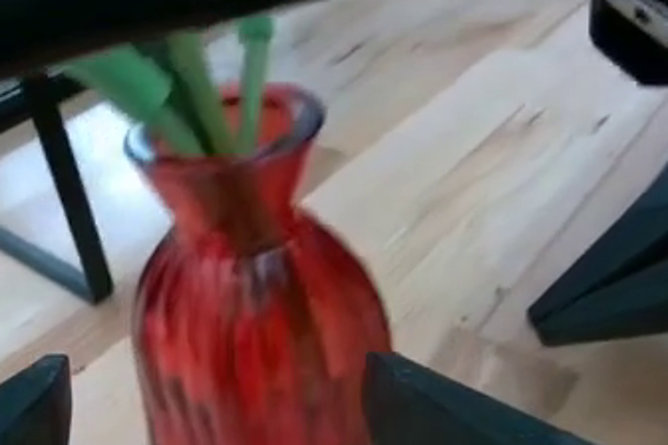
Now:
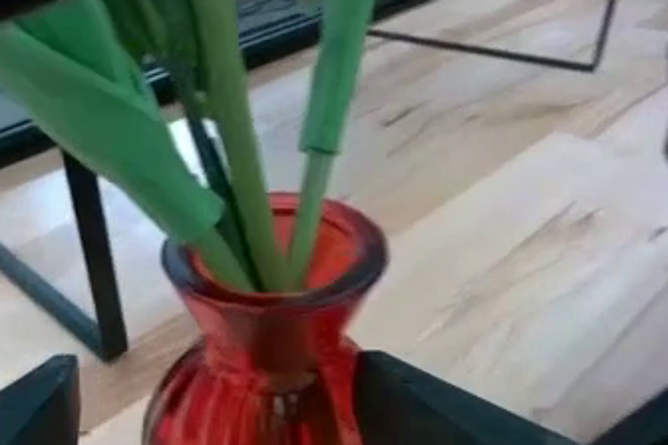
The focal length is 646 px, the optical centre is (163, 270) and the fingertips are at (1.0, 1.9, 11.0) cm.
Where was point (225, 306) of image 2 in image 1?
[188, 173]
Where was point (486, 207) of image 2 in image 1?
[438, 122]
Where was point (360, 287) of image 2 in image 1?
[306, 142]
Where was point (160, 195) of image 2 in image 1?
[117, 71]
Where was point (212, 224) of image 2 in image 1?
[163, 99]
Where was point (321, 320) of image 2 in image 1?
[275, 177]
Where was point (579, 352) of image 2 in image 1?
[535, 234]
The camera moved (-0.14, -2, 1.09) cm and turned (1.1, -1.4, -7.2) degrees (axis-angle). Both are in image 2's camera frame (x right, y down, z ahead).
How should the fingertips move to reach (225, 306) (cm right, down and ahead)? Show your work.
Same point in image 1: (188, 173)
Lens distortion: small
Without the rotation = (188, 173) rotated by (-1.1, 1.4, 7.2) degrees = (215, 190)
Disparity in y = 190 - 306 = -116 px
Pixels from centre = 190 - 270 = -80 px
Depth = (focal length * move down - pixels from centre * move ahead) / disparity = (646 * (-2) - (-80) * 1.09) / (-116) = (-1292 - (-87.2)) / (-116) = -1204.8 / (-116) = 10.4 cm
Right of the camera = (x - centre x) * depth / focal length = (225 - 163) * 10.4 / 646 = 1.0 cm
Down from the camera = (y - centre y) * depth / focal length = (306 - 270) * 10.4 / 646 = 0.6 cm
From the fingertips = (right, down, depth) - fingertips = (1.0, 0.6, 10.4) - (1.0, 1.9, 11.0) = (0.0, -1.3, -0.6) cm
Between the fingers? maybe
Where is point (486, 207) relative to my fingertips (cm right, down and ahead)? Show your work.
Same point in image 1: (438, 122)
Lens distortion: small
Without the rotation = (438, 122) rotated by (-1.1, 1.4, 7.2) degrees = (472, 170)
Disparity in y = 170 - 207 = -37 px
Pixels from centre = 170 - 270 = -100 px
Depth = (focal length * move down - pixels from centre * move ahead) / disparity = (646 * (-2) - (-100) * 1.09) / (-37) = (-1292 - (-109)) / (-37) = -1183 / (-37) = 32.0 cm
Right of the camera: about 16.2 cm
Down from the camera: about -3.1 cm
From the fingertips = (right, down, depth) - fingertips = (16.2, -3.1, 32.0) - (1.0, 1.9, 11.0) = (15.2, -5.0, 21.0) cm
Between the fingers? no
